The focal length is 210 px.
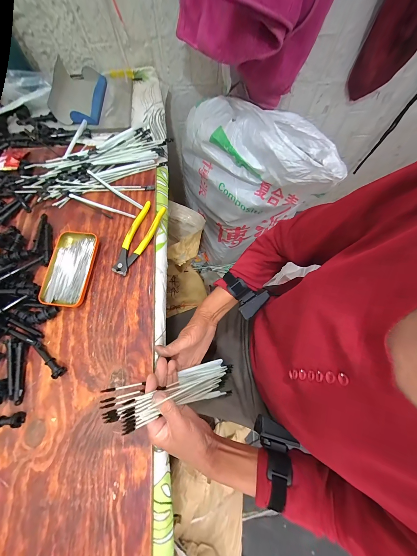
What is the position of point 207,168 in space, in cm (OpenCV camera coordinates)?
(-0.4, -33.4, 64.7)

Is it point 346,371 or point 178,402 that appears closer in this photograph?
point 346,371

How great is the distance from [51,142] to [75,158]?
0.140 meters

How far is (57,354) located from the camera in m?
0.365

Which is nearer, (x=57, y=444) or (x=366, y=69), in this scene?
(x=57, y=444)

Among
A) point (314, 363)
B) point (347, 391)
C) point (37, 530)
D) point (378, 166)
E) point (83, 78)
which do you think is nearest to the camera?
point (347, 391)

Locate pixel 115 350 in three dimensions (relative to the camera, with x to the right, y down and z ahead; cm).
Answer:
(-16.2, 12.7, 36.9)

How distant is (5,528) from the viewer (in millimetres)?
293

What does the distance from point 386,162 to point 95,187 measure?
1188 mm

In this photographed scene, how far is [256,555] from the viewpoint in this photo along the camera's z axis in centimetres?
80.6

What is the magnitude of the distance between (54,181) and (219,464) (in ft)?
1.945

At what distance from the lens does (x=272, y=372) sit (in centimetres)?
36.3

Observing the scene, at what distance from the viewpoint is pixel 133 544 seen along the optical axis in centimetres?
29.0

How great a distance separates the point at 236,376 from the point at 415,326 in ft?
1.342

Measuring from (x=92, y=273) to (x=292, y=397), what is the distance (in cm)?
39.7

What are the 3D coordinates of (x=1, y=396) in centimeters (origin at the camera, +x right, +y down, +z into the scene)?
(-32.3, 18.5, 33.1)

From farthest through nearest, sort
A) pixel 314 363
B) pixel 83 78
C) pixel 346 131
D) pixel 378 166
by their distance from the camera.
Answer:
pixel 378 166
pixel 346 131
pixel 83 78
pixel 314 363

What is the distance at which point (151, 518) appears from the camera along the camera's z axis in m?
0.300

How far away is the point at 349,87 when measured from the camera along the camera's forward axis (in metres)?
0.662

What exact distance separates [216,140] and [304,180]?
0.811ft

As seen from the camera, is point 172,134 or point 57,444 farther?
point 172,134

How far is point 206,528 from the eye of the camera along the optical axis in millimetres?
590

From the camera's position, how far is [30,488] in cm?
30.9
